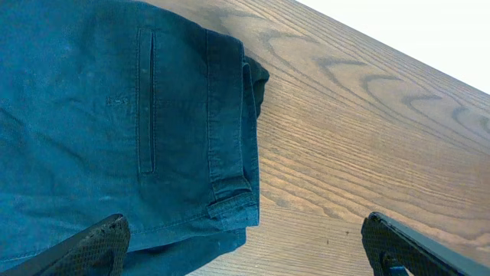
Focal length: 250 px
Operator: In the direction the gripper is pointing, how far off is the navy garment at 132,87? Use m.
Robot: Roughly 0.16 metres.
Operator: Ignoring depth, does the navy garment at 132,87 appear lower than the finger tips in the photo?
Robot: No.
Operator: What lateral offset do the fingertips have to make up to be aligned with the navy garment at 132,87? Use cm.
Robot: Around 11 centimetres left.
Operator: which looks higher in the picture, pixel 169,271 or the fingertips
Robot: The fingertips are higher in the picture.
